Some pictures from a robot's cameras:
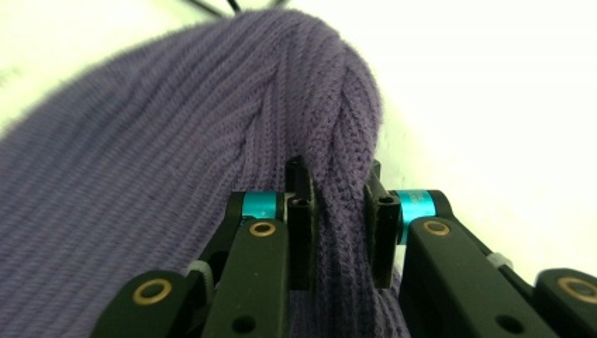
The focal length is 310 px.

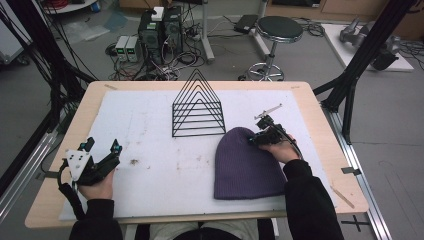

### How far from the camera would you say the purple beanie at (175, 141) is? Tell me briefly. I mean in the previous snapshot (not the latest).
Roughly 13.0cm from the viewpoint.

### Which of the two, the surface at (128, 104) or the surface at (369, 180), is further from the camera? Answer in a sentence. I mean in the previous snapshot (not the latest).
My answer is the surface at (128, 104).

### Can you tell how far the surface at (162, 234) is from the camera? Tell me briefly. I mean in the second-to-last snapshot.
Approximately 11.6cm.

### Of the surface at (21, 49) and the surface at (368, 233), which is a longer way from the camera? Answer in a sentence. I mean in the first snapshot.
It's the surface at (21, 49).

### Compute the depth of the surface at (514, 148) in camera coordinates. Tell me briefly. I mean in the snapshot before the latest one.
Maybe 13.2cm.

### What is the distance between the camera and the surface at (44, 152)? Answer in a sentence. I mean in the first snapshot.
The depth is 13.3cm.

